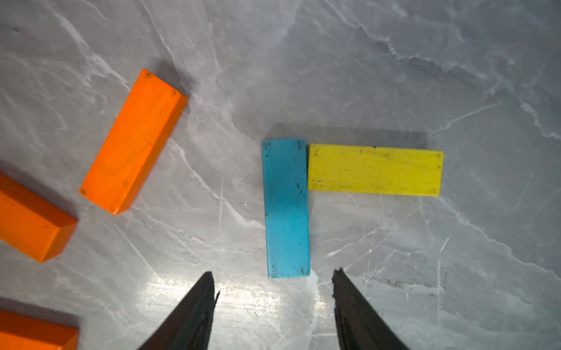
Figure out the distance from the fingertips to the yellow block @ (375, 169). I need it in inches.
approx. 3.6 inches
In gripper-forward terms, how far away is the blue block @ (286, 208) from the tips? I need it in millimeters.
approx. 46 millimeters
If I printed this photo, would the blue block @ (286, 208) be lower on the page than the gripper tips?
no
